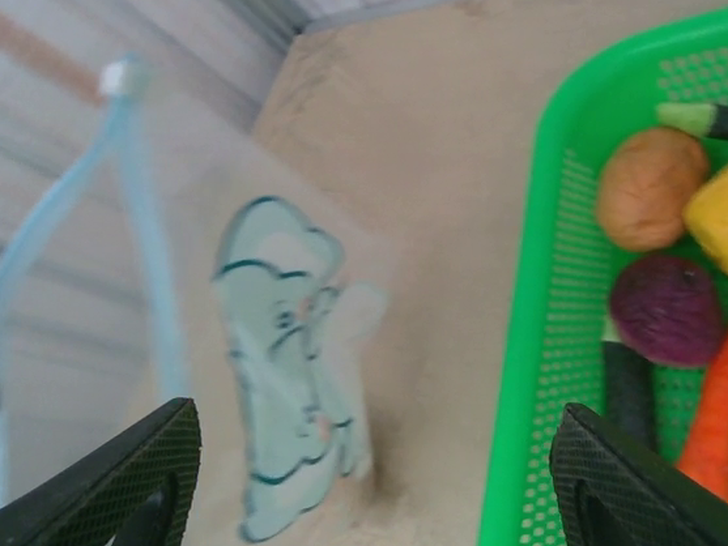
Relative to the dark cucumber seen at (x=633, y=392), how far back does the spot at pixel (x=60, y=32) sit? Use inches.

12 in, approximately.

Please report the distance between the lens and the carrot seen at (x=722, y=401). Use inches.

It's about 11 in away.

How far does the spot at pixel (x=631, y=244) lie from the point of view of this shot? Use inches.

Its depth is about 13 in.

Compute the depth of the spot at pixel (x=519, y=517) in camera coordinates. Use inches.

The camera is 10 in from the spot at pixel (x=519, y=517).

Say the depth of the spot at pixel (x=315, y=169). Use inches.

I'd say 24 in.

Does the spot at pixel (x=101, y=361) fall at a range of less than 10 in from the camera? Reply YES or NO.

NO

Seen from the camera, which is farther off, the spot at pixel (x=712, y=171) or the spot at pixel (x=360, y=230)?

The spot at pixel (x=360, y=230), I'd say.

